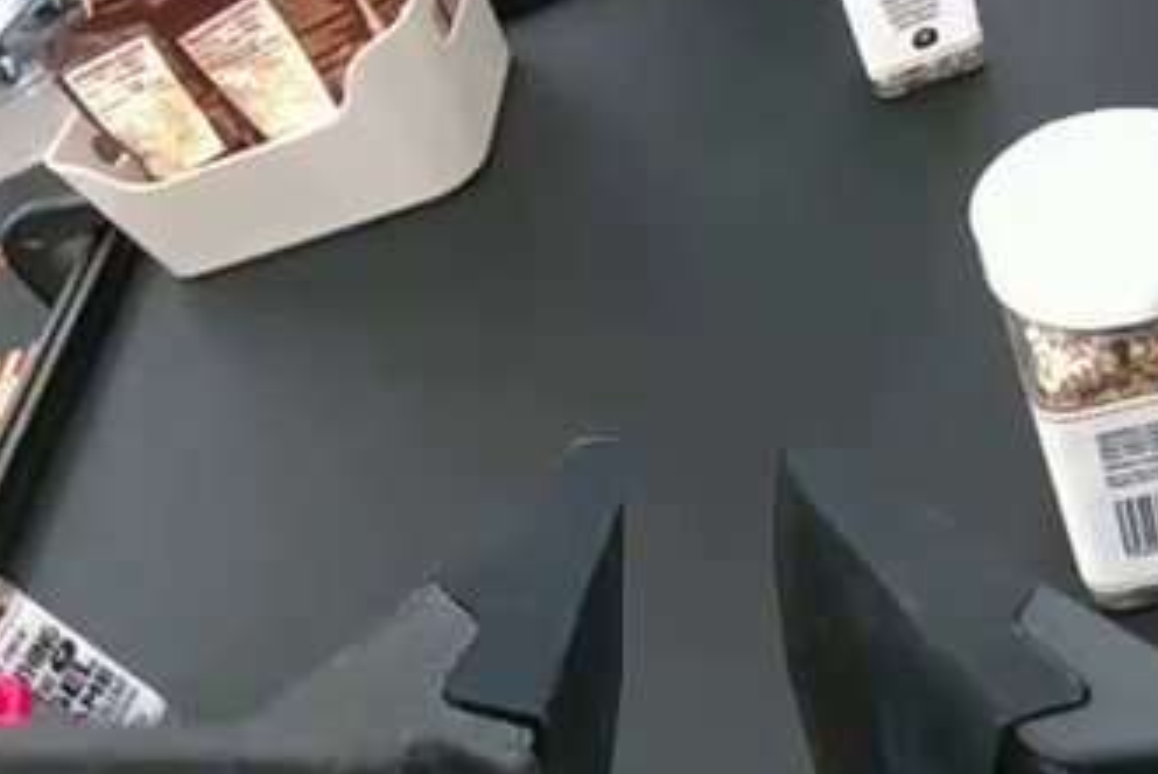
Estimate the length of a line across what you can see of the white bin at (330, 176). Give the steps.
True size ≈ 19.7 cm
Edges: (129, 233), (493, 18)
Apparent size = √((493 - 129)² + (233 - 18)²) = 423 px
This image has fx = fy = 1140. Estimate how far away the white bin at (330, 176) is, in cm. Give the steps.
Depth = focal length × true size / apparent size = 1140 × 19.7 / 423 = 53.1 cm
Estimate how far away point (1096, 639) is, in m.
0.07
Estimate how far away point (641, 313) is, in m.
0.39
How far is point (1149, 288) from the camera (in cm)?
18.6
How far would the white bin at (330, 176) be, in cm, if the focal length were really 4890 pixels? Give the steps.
Depth = focal length × true size / apparent size = 4890 × 19.7 / 423 = 227.7 cm
